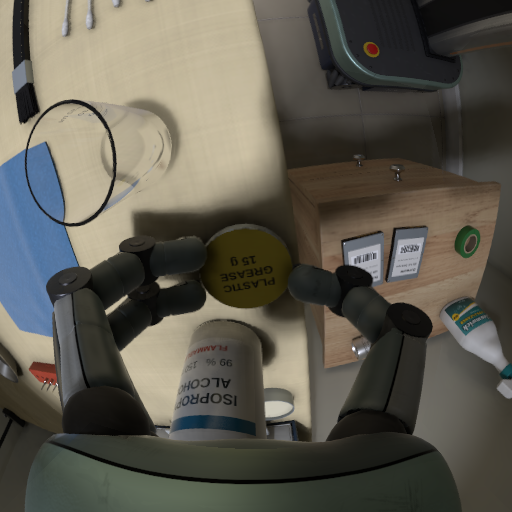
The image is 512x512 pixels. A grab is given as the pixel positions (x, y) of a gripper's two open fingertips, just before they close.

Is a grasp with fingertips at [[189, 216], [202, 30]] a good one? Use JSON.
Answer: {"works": false, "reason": "slips"}

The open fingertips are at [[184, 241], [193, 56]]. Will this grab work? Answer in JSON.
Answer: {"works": false, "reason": "slips"}

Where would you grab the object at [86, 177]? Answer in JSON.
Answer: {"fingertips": [[104, 81], [121, 225]]}

